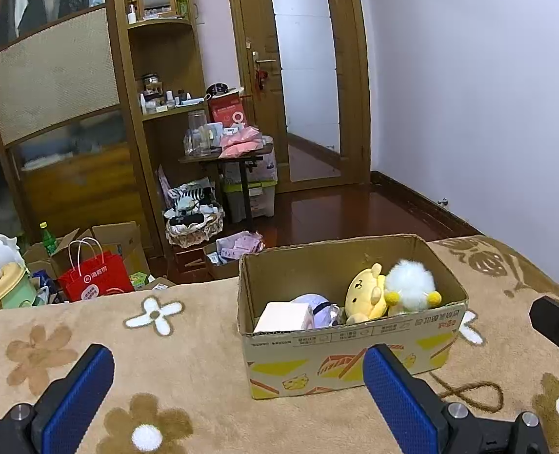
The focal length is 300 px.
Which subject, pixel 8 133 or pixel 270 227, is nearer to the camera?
pixel 8 133

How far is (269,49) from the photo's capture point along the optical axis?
171.8 cm

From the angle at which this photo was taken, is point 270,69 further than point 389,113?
No

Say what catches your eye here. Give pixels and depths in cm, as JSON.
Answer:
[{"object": "flowered blanket", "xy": [170, 371], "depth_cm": 33.3}, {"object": "yellow plush", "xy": [362, 290], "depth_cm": 34.5}]

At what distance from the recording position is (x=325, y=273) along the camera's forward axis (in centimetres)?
39.9

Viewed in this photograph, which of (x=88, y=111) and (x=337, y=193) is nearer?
(x=88, y=111)

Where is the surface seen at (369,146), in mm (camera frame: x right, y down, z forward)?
(695, -624, 2184)

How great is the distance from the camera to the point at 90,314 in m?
0.425

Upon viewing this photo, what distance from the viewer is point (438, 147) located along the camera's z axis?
61.24 inches

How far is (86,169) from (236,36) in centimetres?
120.3

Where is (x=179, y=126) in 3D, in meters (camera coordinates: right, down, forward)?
(-0.480, -0.512, 1.381)

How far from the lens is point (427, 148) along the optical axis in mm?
1651

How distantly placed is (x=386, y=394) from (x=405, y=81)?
2.034 meters

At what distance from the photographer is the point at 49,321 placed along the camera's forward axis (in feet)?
1.336

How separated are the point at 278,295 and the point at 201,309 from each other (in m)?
0.126

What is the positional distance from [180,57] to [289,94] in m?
0.842

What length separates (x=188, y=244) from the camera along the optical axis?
128.4cm

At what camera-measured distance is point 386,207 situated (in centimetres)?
191.1
